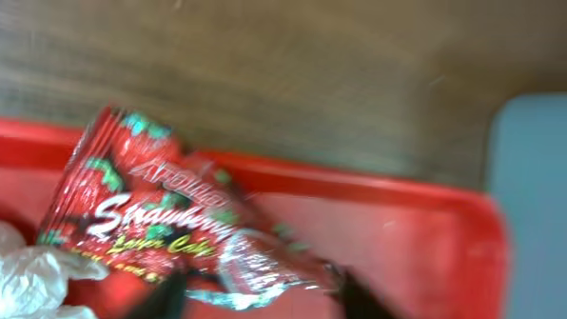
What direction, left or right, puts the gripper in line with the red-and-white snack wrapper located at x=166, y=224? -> To line up with the red-and-white snack wrapper located at x=166, y=224, the gripper must shift left.
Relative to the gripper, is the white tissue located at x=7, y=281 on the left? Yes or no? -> Yes
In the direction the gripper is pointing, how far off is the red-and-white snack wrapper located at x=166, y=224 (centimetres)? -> In the gripper's forward direction, the gap from the tips to the red-and-white snack wrapper located at x=166, y=224 measures 2 cm.
